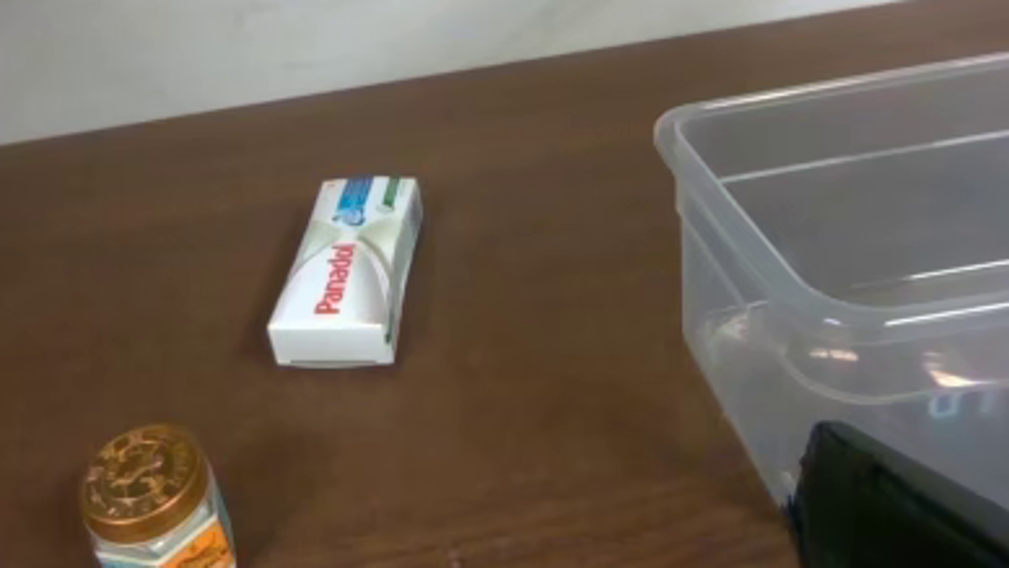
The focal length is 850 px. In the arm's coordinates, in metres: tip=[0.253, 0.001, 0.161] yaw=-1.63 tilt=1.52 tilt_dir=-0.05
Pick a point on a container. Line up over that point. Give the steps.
Container: at (955, 263)
Spot straight below the gripper: below the picture
Gap right in the picture ~ 0.216 m
Gap up in the picture ~ 0.222 m
Picture right, in the arm's axes = (cos(yaw), sin(yaw)) = (cos(-1.63), sin(-1.63)) = (-0.059, -0.998)
Picture up, in the arm's axes = (-sin(yaw), cos(yaw)) = (0.998, -0.059)
Move = gap right * picture right + gap up * picture up = 0.216 * (-0.059, -0.998) + 0.222 * (0.998, -0.059) = (0.209, -0.229) m
Target = tip + move = (0.253, 0.001) + (0.209, -0.229) = (0.462, -0.228) m
Length of the move = sqrt(0.209**2 + (-0.229)**2) = 0.310 m
Already lined up (within 0.02 m)? 0.310 >= 0.02, so no
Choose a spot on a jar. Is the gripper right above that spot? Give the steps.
Jar: at (154, 512)
Spot straight below the gripper: below the picture
Gap right in the picture ~ -0.087 m
Gap up in the picture ~ 0.101 m
Picture right, in the arm's axes = (cos(yaw), sin(yaw)) = (cos(-1.63), sin(-1.63)) = (-0.059, -0.998)
Picture up, in the arm's axes = (-sin(yaw), cos(yaw)) = (0.998, -0.059)
Move = gap right * picture right + gap up * picture up = -0.087 * (-0.059, -0.998) + 0.101 * (0.998, -0.059) = (0.106, 0.081) m
Target = tip + move = (0.253, 0.001) + (0.106, 0.081) = (0.359, 0.082) m
Length of the move = sqrt(0.106**2 + 0.081**2) = 0.133 m
Lined up (within 0.02 m)? 0.133 >= 0.02, so no
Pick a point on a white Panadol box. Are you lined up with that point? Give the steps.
White Panadol box: at (333, 328)
Spot straight below the gripper: below the picture
Gap right in the picture ~ -0.045 m
Gap up in the picture ~ 0.209 m
Picture right, in the arm's axes = (cos(yaw), sin(yaw)) = (cos(-1.63), sin(-1.63)) = (-0.059, -0.998)
Picture up, in the arm's axes = (-sin(yaw), cos(yaw)) = (0.998, -0.059)
Move = gap right * picture right + gap up * picture up = -0.045 * (-0.059, -0.998) + 0.209 * (0.998, -0.059) = (0.211, 0.033) m
Target = tip + move = (0.253, 0.001) + (0.211, 0.033) = (0.464, 0.034) m
Length of the move = sqrt(0.211**2 + 0.033**2) = 0.214 m
Lined up (within 0.02 m)? 0.214 >= 0.02, so no
